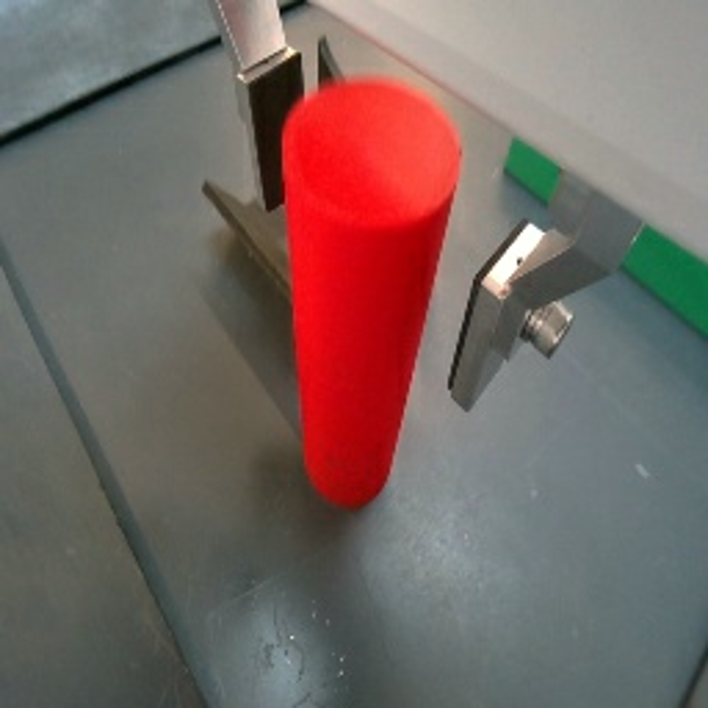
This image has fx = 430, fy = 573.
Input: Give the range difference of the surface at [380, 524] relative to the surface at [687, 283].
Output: Around -2.1 in
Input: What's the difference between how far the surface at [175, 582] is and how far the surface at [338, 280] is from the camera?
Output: Around 3.6 in
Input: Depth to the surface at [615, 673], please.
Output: Around 7.8 in
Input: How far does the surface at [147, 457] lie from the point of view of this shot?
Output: Around 9.3 in
